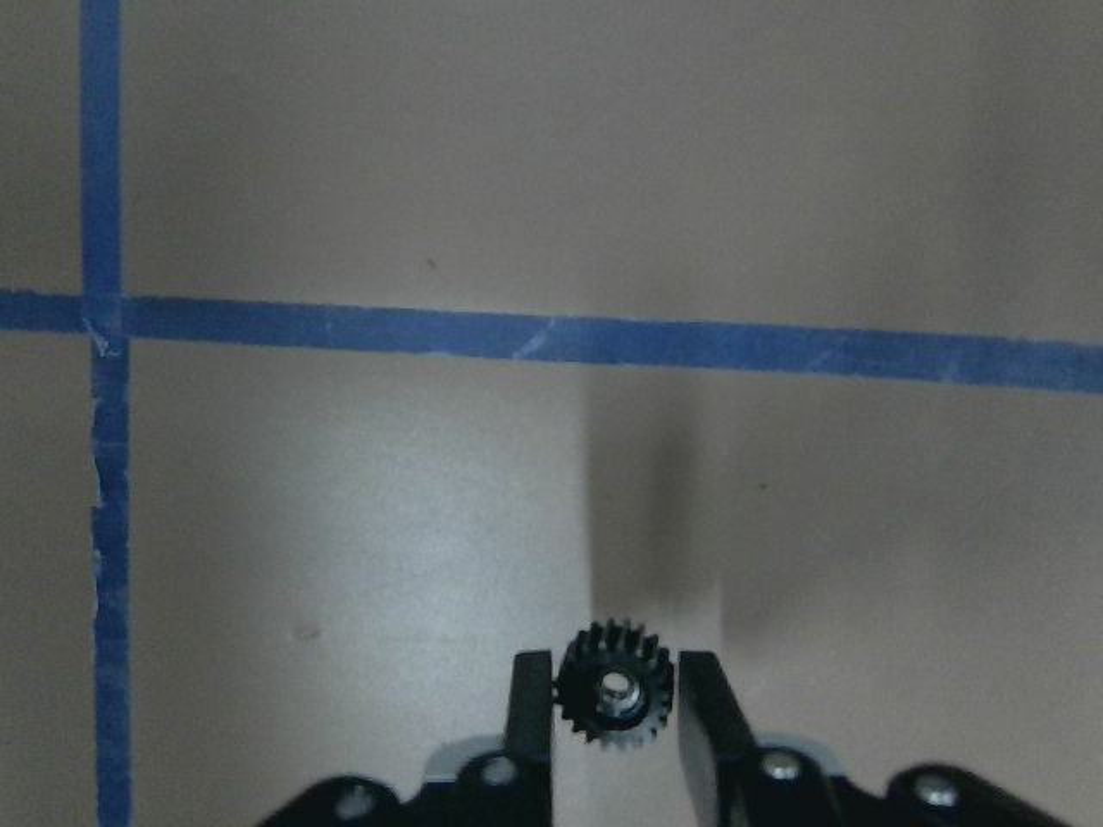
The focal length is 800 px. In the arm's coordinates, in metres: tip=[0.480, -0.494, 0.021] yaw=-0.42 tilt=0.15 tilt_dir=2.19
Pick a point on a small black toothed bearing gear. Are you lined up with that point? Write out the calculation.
Small black toothed bearing gear: at (614, 681)
Spot straight below the gripper: (614, 701)
Error right in the picture ≈ -0.001 m
Error up in the picture ≈ 0.004 m
Picture right, in the arm's axes = (cos(yaw), sin(yaw)) = (cos(-0.42), sin(-0.42)) = (0.913, -0.408)
Picture up, in the arm's axes = (-sin(yaw), cos(yaw)) = (0.408, 0.913)
Move = error right * picture right + error up * picture up = -0.001 * (0.913, -0.408) + 0.004 * (0.408, 0.913) = (0.001, 0.004) m
New position = tip + move = (0.480, -0.494) + (0.001, 0.004) = (0.481, -0.490) m
Length of the move = sqrt(0.001^2 + 0.004^2) = 0.004 m
Lined up (within 0.02 m)? 0.004 < 0.02, so yes
